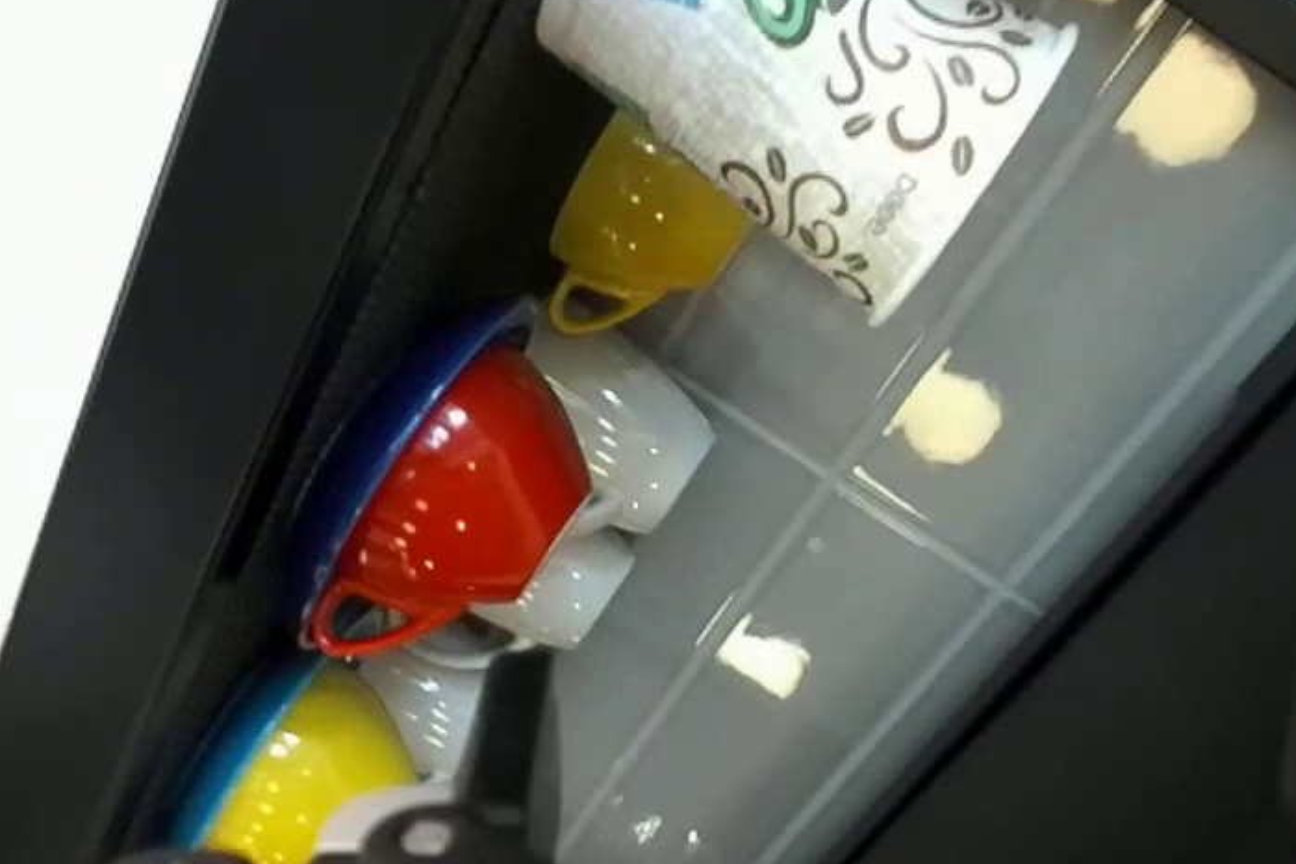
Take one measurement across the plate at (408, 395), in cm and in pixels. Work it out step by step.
Real span ≈ 10.2 cm
Edges: (289, 585), (487, 309)
Span in the image = √((487 - 289)² + (585 - 309)²) = 340 px
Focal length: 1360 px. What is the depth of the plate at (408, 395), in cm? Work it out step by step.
Distance from the camera = focal length · real span / span in the image = 1360 · 10.2 / 340 = 40.8 cm
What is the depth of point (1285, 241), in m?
0.582
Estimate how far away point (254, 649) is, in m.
0.477
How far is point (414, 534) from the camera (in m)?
0.412
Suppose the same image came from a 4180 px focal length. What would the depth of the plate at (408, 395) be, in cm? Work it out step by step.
Distance from the camera = focal length · real span / span in the image = 4180 · 10.2 / 340 = 125.4 cm
